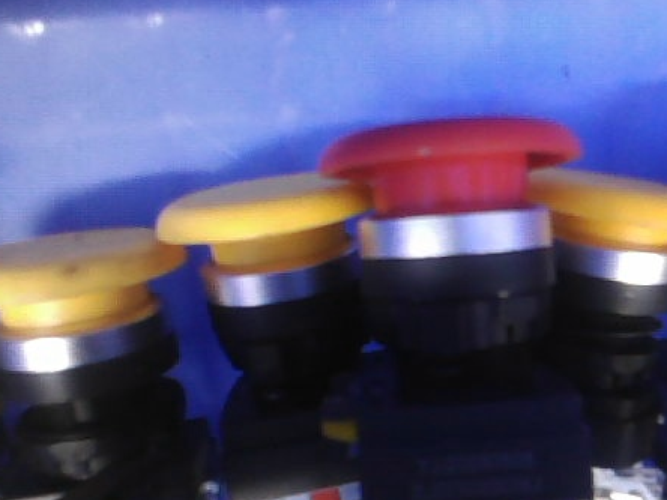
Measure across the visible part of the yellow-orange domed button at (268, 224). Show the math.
True size ≈ 3.2 cm
Opposite edges: (161, 238), (362, 212)
Size in pixels = √((362 - 161)² + (238 - 212)²) = 203 px
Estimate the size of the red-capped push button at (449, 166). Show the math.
True size ≈ 3.4 cm
Opposite edges: (327, 175), (577, 157)
Size in pixels = √((577 - 327)² + (175 - 157)²) = 251 px
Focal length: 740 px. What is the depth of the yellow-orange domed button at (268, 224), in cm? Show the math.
Depth = focal length × true size / size in pixels = 740 × 3.2 / 203 = 11.7 cm
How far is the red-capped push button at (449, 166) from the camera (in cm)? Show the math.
Depth = focal length × true size / size in pixels = 740 × 3.4 / 251 = 10.0 cm
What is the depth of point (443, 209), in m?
0.095
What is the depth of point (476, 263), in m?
0.095
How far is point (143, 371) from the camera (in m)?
0.121
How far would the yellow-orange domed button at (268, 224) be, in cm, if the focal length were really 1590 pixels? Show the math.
Depth = focal length × true size / size in pixels = 1590 × 3.2 / 203 = 25.1 cm
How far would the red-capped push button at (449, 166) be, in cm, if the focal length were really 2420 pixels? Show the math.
Depth = focal length × true size / size in pixels = 2420 × 3.4 / 251 = 32.8 cm
